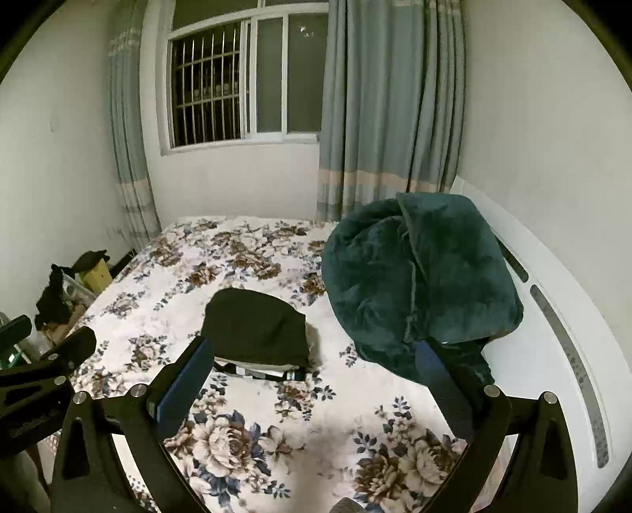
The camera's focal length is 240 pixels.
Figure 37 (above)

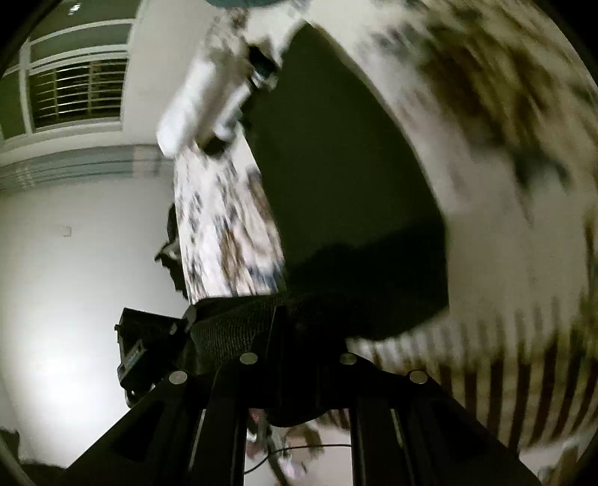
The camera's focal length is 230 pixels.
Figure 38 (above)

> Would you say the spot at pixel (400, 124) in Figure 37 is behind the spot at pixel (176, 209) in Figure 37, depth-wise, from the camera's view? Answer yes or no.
No
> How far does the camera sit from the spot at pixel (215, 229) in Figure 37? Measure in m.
1.45
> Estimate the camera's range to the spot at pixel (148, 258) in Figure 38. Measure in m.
1.92
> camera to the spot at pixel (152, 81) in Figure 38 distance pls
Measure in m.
1.08
